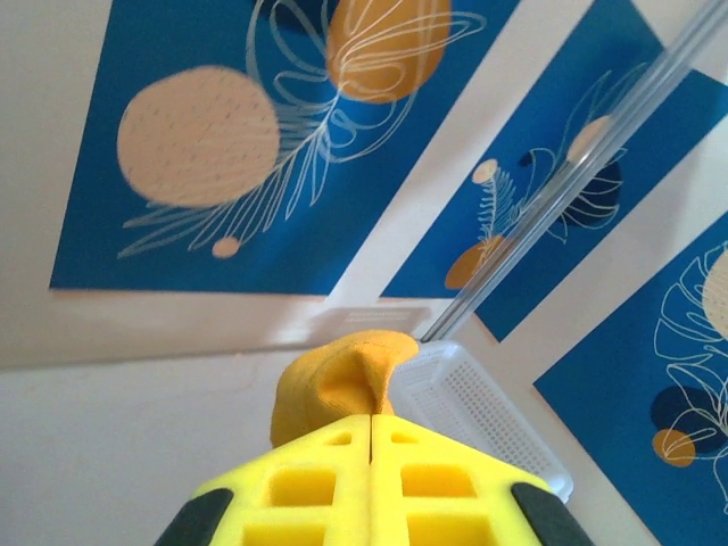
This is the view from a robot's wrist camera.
Seen from the camera, of point (280, 289) and point (419, 331) the further one is point (419, 331).
The distance from the camera to point (453, 432) is 0.886 metres.
Seen from the camera, point (114, 47) lies at a depth of 0.382 metres.
The image puts point (455, 416) at a depth of 0.925 metres.
Along the camera's viewing axis, point (262, 381) is 0.743 metres out.
